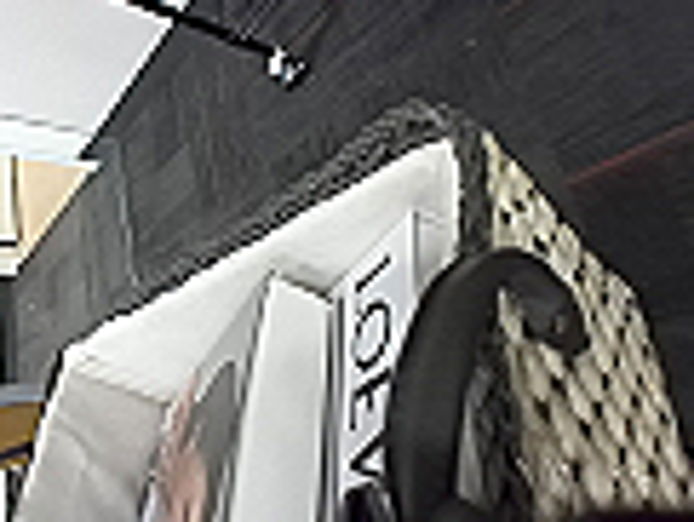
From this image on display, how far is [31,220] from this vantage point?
2684 mm

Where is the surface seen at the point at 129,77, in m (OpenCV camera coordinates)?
(-0.731, -0.616, 1.633)

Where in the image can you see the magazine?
(375, 358)

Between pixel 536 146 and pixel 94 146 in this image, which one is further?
pixel 94 146

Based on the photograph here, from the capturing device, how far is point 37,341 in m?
2.520

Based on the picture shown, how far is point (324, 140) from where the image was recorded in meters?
1.162

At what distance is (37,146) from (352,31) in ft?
4.436

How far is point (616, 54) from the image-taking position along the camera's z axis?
76.2 cm

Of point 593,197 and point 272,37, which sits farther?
point 272,37

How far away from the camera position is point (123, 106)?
173.8 centimetres

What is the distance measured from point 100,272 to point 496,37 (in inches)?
68.26

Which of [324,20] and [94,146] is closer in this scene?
[324,20]

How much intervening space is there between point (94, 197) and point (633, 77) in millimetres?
1972

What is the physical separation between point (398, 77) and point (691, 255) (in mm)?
603

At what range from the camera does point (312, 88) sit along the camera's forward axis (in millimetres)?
1189

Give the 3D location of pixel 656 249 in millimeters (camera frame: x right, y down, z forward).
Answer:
(421, -15, 718)

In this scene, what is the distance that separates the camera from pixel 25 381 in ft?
8.603

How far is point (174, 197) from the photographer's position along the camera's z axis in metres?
1.606
